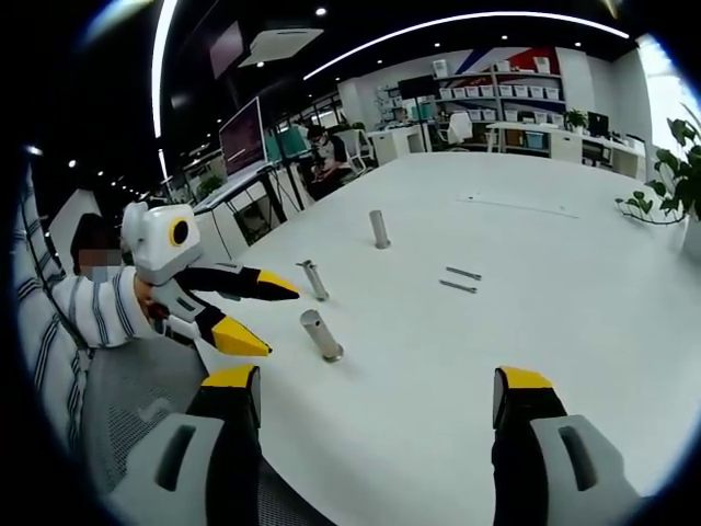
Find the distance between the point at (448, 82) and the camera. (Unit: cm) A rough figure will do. 360
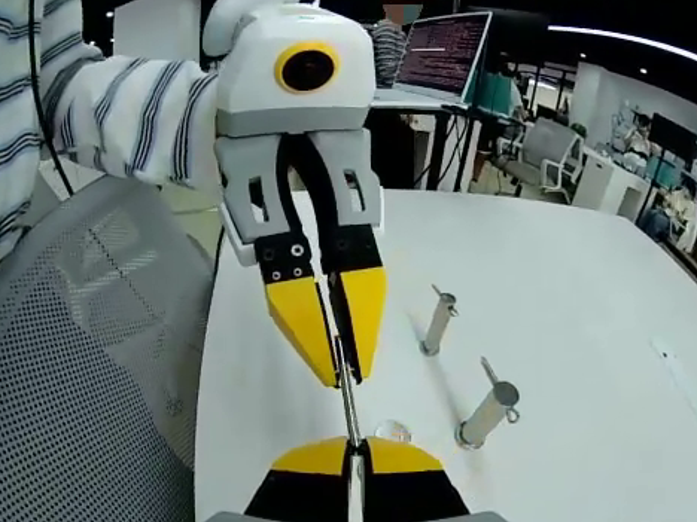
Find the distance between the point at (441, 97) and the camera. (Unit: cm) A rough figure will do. 62
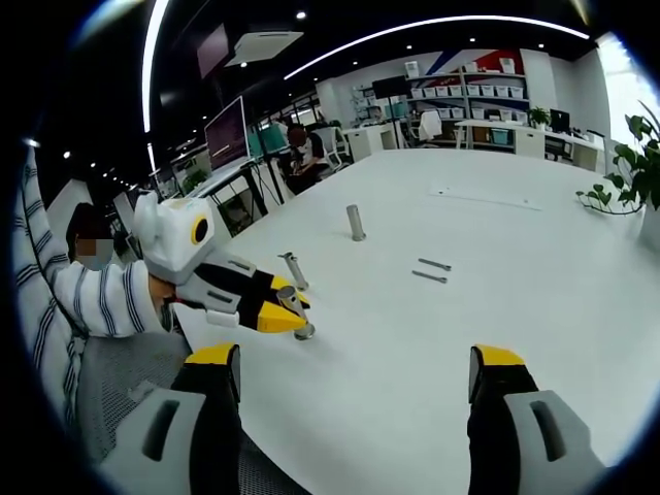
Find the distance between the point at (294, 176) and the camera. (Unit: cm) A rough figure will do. 238
